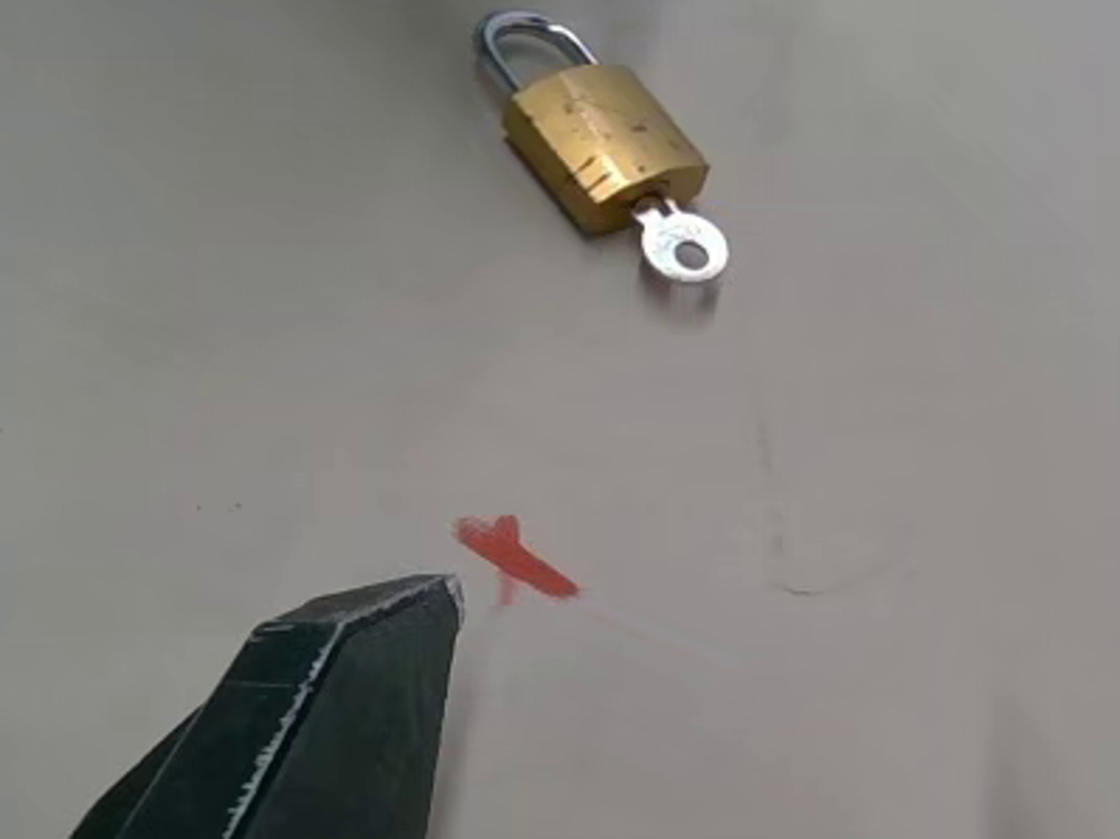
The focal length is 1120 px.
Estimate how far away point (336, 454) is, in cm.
13.9
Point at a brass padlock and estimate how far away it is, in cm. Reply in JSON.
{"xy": [603, 144], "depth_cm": 16.1}
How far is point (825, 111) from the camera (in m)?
0.193
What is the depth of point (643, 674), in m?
0.139
